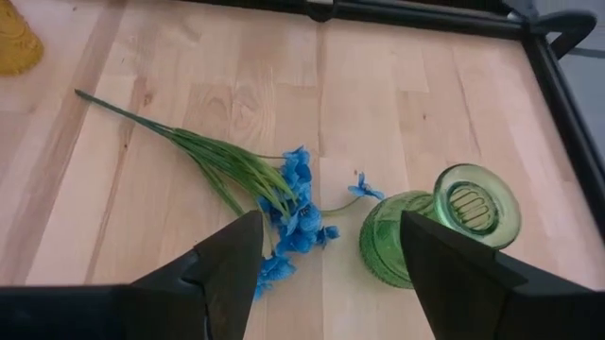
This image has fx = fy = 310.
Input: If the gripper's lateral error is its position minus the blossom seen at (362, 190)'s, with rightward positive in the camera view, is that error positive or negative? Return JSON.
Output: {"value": "negative"}
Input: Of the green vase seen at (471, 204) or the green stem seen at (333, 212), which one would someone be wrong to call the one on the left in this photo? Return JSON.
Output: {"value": "the green vase"}
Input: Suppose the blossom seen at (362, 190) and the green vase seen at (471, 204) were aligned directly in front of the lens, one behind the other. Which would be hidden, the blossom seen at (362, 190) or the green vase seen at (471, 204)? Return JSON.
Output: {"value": "the blossom"}
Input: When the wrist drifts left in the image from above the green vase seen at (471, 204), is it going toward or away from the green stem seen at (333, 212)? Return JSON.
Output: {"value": "toward"}
